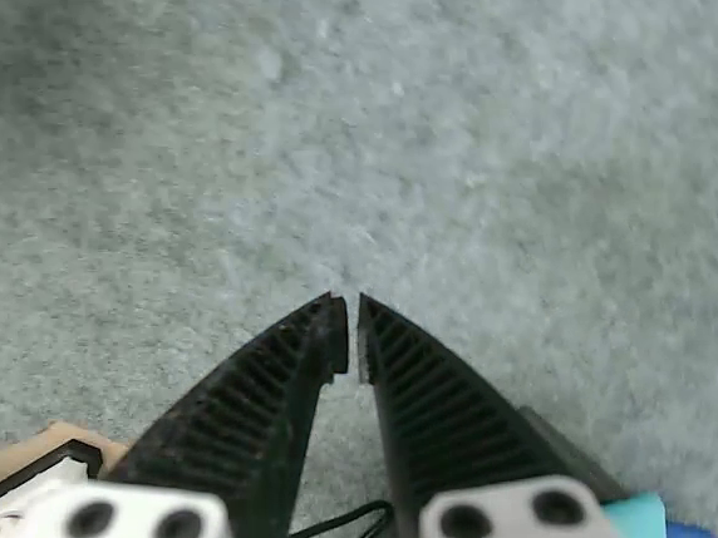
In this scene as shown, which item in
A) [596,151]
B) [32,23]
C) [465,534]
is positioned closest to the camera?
[465,534]

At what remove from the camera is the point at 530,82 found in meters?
0.221

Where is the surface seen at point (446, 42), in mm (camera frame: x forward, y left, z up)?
(214, -33, 86)

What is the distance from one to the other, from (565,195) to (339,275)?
10.0 cm

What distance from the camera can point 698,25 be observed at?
21.9 cm

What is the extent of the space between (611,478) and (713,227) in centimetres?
13.1

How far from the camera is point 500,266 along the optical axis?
0.245 meters

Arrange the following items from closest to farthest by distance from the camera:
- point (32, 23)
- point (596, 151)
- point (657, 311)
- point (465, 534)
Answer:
point (465, 534) → point (32, 23) → point (596, 151) → point (657, 311)

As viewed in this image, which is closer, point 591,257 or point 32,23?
point 32,23

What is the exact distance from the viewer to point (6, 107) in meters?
0.210

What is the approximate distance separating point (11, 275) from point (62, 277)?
19 mm

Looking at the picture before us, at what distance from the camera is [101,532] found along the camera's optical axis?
2.92 inches

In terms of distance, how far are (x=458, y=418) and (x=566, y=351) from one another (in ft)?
0.608

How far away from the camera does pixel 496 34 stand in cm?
21.4

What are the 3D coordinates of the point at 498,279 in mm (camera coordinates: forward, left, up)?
(247, -61, -4)

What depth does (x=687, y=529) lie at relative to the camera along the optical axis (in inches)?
11.71

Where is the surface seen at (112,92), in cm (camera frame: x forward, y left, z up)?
(21.0, 9.1, 6.6)

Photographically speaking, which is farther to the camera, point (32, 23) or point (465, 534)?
point (32, 23)

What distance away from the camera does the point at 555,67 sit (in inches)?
8.66

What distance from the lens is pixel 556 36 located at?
0.216 m

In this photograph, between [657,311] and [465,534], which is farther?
[657,311]

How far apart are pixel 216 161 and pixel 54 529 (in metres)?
0.167

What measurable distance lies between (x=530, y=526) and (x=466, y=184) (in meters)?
0.174
